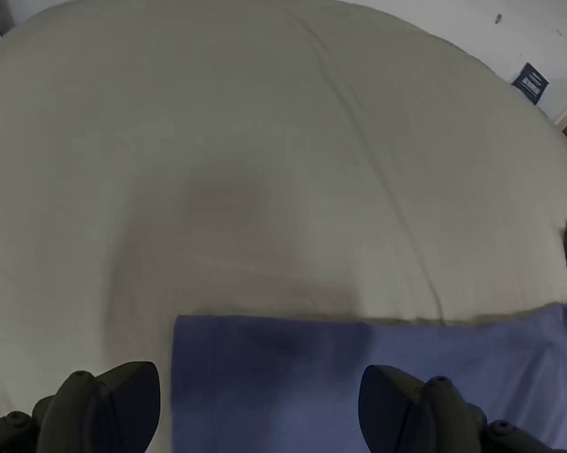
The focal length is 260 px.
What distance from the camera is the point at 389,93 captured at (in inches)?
10.31

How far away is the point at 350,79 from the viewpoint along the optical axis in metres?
0.259

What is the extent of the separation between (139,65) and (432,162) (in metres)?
0.311

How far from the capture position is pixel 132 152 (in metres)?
0.164

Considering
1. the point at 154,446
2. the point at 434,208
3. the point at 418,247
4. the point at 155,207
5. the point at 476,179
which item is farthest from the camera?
the point at 476,179

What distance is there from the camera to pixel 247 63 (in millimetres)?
239

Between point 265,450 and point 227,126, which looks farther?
point 227,126

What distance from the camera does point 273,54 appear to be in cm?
25.9

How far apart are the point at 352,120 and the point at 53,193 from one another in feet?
0.819

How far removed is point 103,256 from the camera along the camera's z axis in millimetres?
127

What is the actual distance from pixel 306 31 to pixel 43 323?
44.0 centimetres

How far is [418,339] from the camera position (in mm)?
137

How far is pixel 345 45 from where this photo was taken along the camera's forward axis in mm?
312

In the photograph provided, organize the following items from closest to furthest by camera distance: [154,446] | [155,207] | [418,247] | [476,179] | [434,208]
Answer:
[154,446], [155,207], [418,247], [434,208], [476,179]

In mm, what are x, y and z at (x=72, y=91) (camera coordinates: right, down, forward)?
(-215, -152, 191)

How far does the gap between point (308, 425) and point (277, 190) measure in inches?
5.53

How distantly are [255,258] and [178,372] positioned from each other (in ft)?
0.244

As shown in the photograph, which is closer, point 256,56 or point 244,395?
point 244,395

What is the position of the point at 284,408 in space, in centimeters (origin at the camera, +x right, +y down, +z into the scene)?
(0.2, 9.1, 10.9)

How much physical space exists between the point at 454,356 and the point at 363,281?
8.5 centimetres

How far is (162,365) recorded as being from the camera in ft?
0.356

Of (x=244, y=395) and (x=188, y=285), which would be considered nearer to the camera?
(x=244, y=395)

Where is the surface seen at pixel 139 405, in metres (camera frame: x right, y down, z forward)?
(-0.055, 0.068, 0.074)
